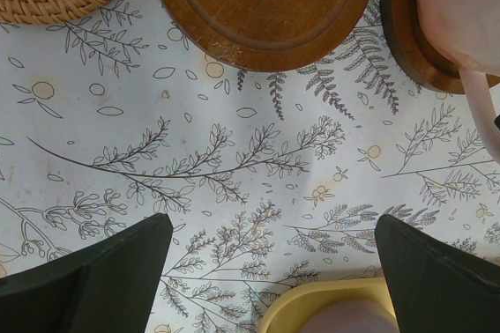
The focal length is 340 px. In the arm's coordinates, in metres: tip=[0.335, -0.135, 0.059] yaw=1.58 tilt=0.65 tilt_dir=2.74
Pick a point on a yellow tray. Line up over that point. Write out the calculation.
Yellow tray: pixel (301, 302)
Spot straight below the gripper: (248, 188)
Error right in the image ≈ 0.031 m
Error up in the image ≈ -0.077 m
Image right, in the arm's axes = (cos(yaw), sin(yaw)) = (cos(1.58), sin(1.58)) = (-0.009, 1.000)
Image up, in the arm's axes = (-sin(yaw), cos(yaw)) = (-1.000, -0.009)
Move = error right × image right + error up × image up = 0.031 × (-0.009, 1.000) + (-0.077) × (-1.000, -0.009) = (0.077, 0.032) m
New position = tip + move = (0.335, -0.135) + (0.077, 0.032) = (0.412, -0.103) m
Length of the move = √(0.077² + 0.032²) = 0.083 m
Lined up already (within 0.02 m)? 0.083 ≥ 0.02, so no
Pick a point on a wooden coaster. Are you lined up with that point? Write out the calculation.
Wooden coaster: pixel (259, 16)
Spot straight below the gripper: (248, 188)
Error right in the image ≈ 0.005 m
Error up in the image ≈ 0.089 m
Image right, in the arm's axes = (cos(yaw), sin(yaw)) = (cos(1.58), sin(1.58)) = (-0.009, 1.000)
Image up, in the arm's axes = (-sin(yaw), cos(yaw)) = (-1.000, -0.009)
Move = error right × image right + error up × image up = 0.005 × (-0.009, 1.000) + 0.089 × (-1.000, -0.009) = (-0.089, 0.004) m
New position = tip + move = (0.335, -0.135) + (-0.089, 0.004) = (0.246, -0.131) m
Length of the move = √((-0.089)² + 0.004²) = 0.089 m
Lined up (within 0.02 m)? 0.089 ≥ 0.02, so no
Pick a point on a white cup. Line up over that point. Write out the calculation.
White cup: pixel (488, 15)
Spot straight below the gripper: (248, 188)
Error right in the image ≈ 0.088 m
Error up in the image ≈ 0.085 m
Image right, in the arm's axes = (cos(yaw), sin(yaw)) = (cos(1.58), sin(1.58)) = (-0.009, 1.000)
Image up, in the arm's axes = (-sin(yaw), cos(yaw)) = (-1.000, -0.009)
Move = error right × image right + error up × image up = 0.088 × (-0.009, 1.000) + 0.085 × (-1.000, -0.009) = (-0.086, 0.087) m
New position = tip + move = (0.335, -0.135) + (-0.086, 0.087) = (0.249, -0.048) m
Length of the move = √((-0.086)² + 0.087²) = 0.122 m
Lined up already (within 0.02 m)? 0.122 ≥ 0.02, so no
